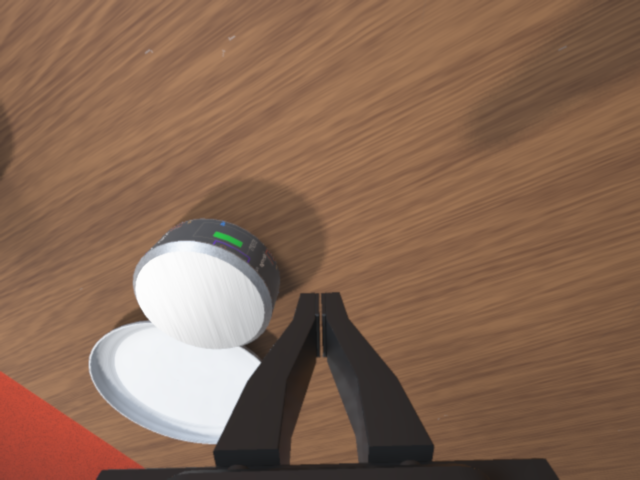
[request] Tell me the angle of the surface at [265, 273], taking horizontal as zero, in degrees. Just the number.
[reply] 89
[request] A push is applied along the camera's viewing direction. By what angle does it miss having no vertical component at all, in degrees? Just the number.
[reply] 59
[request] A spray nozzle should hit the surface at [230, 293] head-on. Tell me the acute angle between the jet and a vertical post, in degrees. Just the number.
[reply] 0
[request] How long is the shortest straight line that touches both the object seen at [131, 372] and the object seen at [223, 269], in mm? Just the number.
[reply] 4
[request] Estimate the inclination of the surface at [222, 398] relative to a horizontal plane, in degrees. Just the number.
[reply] 0
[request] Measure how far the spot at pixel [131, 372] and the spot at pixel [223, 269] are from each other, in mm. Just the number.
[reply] 185
